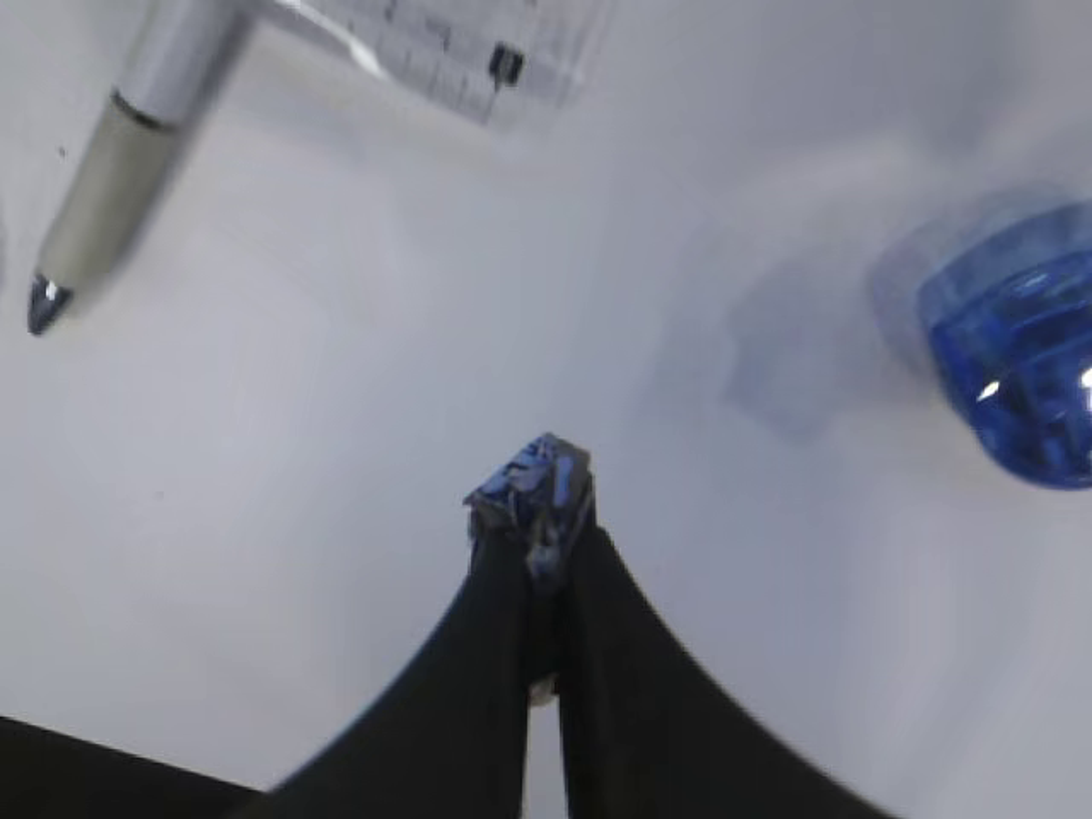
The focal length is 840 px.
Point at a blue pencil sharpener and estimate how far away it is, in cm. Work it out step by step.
Location: (1010, 336)
Edge pixels: (1004, 273), (1004, 466)
Apparent size = 466 - 273 = 193 px
Actual size ≈ 3.6 cm
Distance = focal length · actual size / apparent size = 840 · 3.6 / 193 = 15.7 cm
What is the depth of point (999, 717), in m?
0.20
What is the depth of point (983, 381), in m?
0.15
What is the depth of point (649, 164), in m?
0.15
